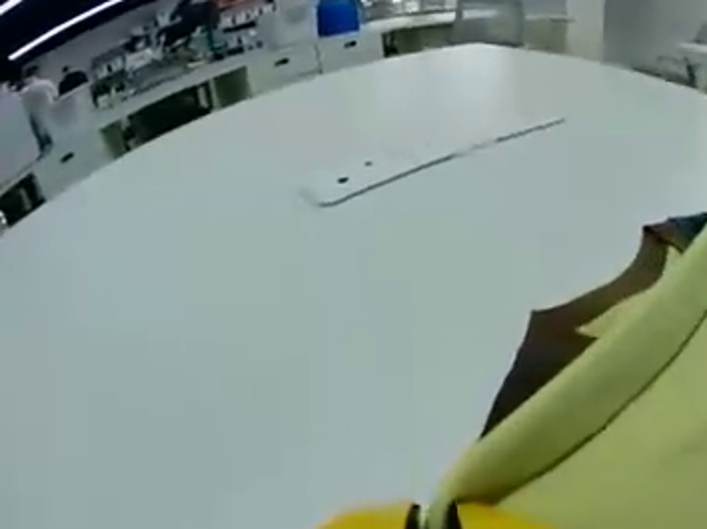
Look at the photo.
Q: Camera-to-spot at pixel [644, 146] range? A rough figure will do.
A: 338 mm.
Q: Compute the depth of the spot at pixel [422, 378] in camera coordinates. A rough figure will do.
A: 171 mm.
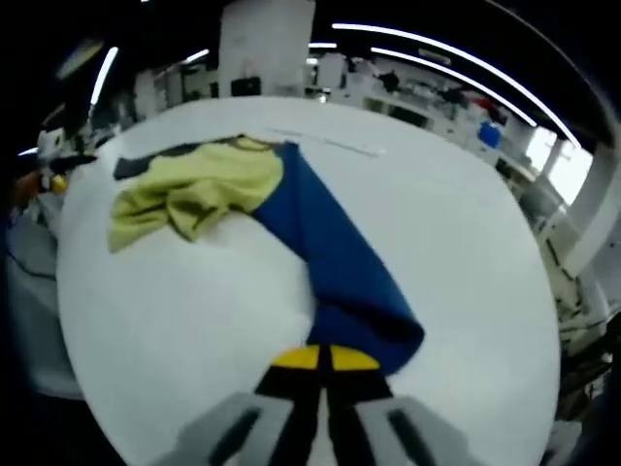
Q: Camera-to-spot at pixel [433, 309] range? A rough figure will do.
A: 160 mm.
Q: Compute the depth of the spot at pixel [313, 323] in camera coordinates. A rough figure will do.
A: 137 mm.
